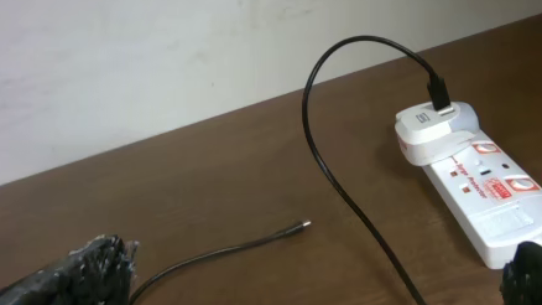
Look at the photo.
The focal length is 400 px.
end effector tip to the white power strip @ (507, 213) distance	9.3 inches
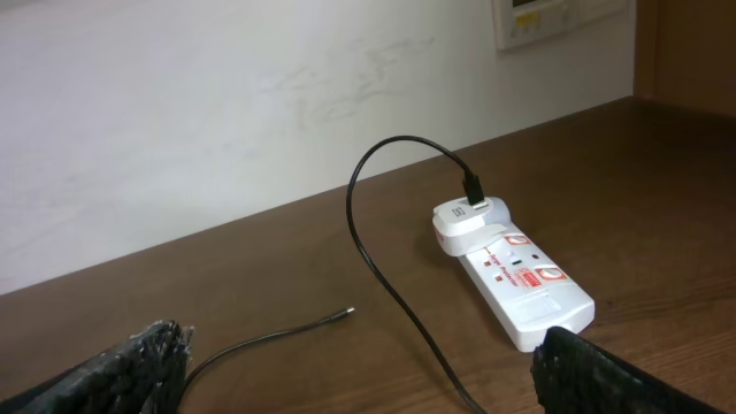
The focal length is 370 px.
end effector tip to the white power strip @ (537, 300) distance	9.3 inches
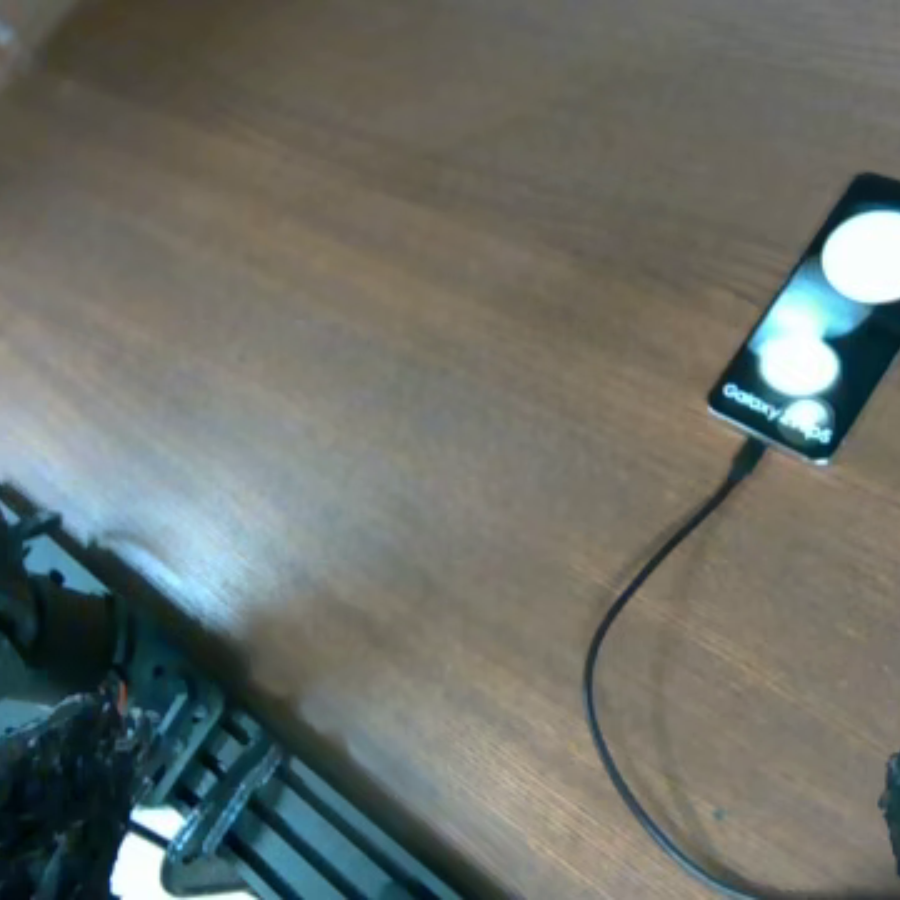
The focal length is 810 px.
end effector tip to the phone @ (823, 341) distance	14.7 inches
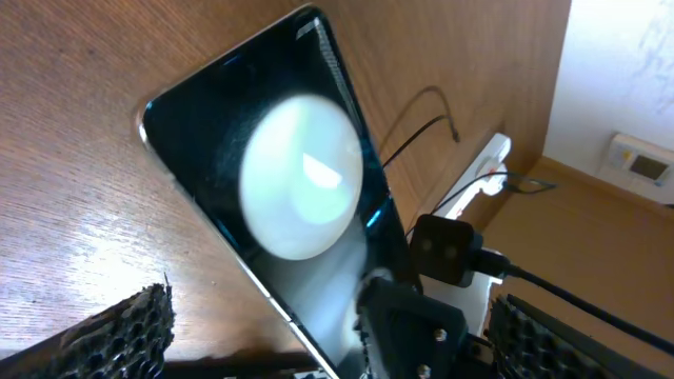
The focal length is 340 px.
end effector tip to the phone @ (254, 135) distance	2.1 inches
